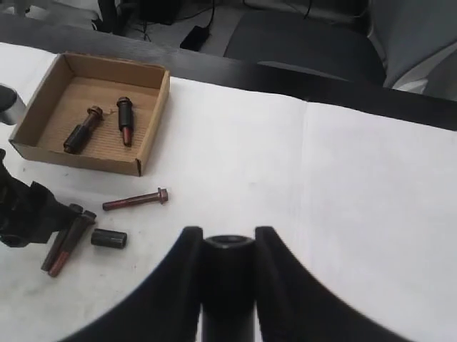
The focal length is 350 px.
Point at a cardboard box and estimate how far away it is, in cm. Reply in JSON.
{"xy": [80, 82], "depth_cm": 51.3}
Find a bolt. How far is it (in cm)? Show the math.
Pixel: (161, 196)
Endpoints: (107, 210), (167, 194)
Span in the image = √((167 − 107)² + (210 − 194)²) = 62 px
Real span ≈ 7.2 cm
Depth = focal length × real span / span in the image = 350 × 7.2 / 62 = 40.6 cm
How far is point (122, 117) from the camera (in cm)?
46.6
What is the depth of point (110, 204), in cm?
40.9
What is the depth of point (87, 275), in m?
0.373
